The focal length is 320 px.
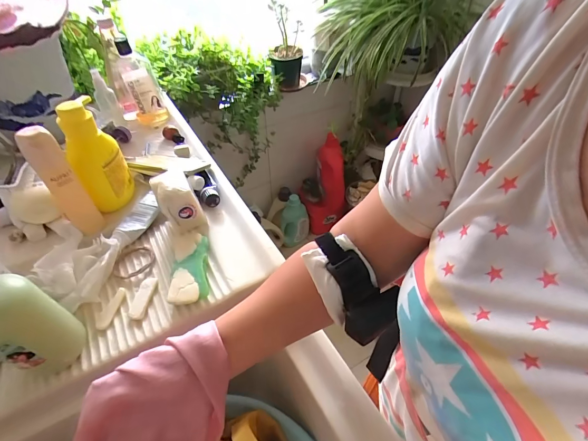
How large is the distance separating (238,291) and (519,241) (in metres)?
0.332

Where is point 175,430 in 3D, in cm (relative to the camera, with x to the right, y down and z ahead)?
(-11.7, 20.7, 31.8)

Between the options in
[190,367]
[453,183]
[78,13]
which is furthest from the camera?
[78,13]

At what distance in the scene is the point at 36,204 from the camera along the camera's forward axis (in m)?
0.480

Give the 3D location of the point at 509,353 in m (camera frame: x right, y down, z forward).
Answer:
(0.130, 0.080, 0.193)

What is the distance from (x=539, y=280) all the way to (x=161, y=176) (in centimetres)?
48.6

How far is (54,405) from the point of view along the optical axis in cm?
37.5

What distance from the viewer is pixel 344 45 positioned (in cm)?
121.5

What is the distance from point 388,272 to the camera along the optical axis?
1.129 feet

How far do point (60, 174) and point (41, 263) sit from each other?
0.399ft

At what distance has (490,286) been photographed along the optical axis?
20.6 centimetres

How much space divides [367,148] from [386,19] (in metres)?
0.805

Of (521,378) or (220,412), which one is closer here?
(521,378)

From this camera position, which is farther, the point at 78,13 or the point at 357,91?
the point at 357,91

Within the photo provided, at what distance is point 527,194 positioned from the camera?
186 millimetres

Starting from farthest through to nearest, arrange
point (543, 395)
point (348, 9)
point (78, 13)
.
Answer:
point (348, 9)
point (78, 13)
point (543, 395)

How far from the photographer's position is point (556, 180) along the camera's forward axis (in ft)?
0.577

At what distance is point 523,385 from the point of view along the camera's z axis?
186 millimetres

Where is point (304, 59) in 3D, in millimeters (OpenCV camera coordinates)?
(43, -704, 1404)

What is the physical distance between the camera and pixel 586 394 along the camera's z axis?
6.38 inches

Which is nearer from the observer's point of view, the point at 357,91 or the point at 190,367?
the point at 190,367

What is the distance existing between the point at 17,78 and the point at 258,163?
98.4 centimetres
